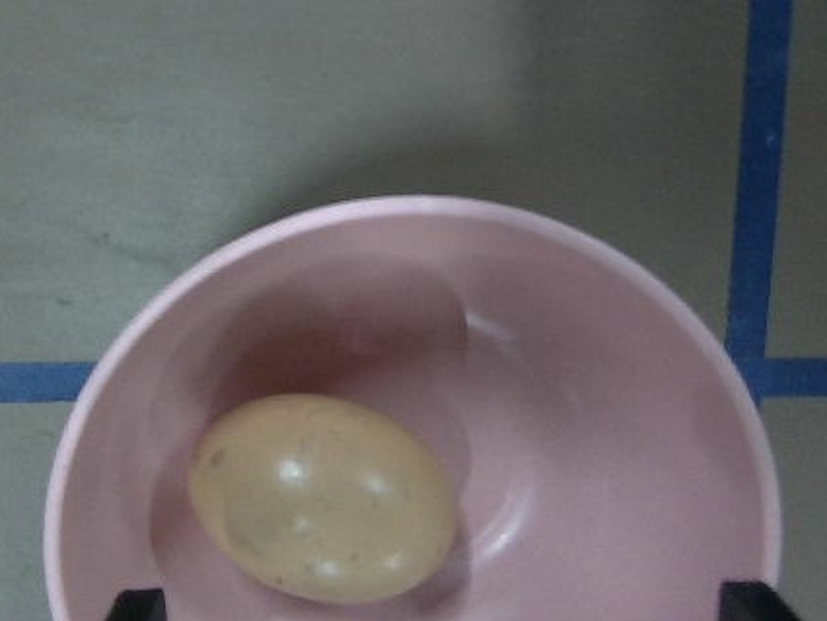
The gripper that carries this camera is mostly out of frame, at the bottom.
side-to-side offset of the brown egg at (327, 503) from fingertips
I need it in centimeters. 2.0 centimeters to the left
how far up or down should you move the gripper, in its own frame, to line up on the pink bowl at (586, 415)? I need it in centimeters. 2.3 centimeters up
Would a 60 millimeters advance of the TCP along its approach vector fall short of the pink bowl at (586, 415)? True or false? false
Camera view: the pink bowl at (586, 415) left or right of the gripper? right
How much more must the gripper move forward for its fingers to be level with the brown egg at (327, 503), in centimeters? ~2.7 centimeters
